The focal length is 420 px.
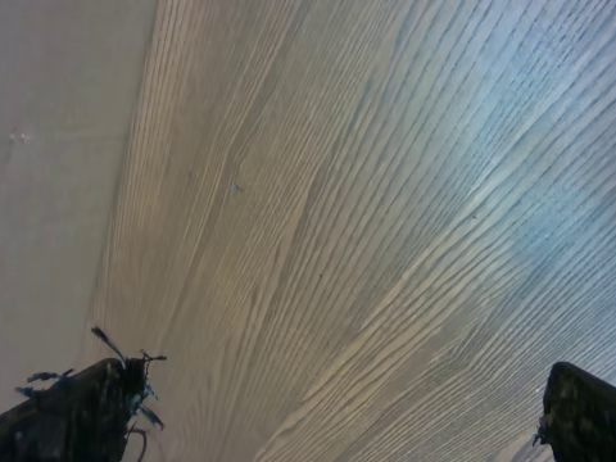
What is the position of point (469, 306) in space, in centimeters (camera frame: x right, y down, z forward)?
(13.4, 6.2, 33.5)

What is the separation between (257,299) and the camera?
48.6 cm

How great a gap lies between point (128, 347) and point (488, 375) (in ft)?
1.87

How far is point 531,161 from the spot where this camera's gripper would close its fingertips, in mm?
251

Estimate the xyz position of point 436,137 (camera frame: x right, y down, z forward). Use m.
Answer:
(0.100, -0.072, 0.314)

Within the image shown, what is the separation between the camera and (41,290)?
2.071 feet

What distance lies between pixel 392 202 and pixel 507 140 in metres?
0.10

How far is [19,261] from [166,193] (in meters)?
0.22

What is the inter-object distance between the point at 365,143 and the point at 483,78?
106 mm

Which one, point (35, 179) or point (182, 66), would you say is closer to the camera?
point (182, 66)

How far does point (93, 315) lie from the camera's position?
2.421ft

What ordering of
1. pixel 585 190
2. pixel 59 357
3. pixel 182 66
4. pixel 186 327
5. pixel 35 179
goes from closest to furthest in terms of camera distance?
pixel 585 190
pixel 182 66
pixel 35 179
pixel 186 327
pixel 59 357

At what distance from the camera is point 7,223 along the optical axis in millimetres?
515

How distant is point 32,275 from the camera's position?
0.60m

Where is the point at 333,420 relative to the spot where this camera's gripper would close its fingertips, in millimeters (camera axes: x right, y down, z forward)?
(21, 179, 372)

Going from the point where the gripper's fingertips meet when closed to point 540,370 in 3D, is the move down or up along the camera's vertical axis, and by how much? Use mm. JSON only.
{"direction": "down", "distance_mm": 76}

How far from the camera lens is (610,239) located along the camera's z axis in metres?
0.26

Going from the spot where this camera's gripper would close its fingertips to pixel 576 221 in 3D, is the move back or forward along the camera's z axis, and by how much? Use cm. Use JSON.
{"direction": "forward", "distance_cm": 17.7}

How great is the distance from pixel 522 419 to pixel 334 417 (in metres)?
0.21

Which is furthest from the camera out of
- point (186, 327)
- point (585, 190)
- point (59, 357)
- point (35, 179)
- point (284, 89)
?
point (59, 357)

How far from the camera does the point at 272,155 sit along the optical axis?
16.29 inches

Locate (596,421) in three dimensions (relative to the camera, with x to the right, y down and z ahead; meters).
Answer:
(0.054, 0.036, 0.073)

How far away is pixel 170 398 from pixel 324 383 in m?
0.32

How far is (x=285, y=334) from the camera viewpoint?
18.65 inches

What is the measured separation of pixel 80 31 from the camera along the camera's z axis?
420mm

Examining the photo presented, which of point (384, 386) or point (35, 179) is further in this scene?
point (35, 179)
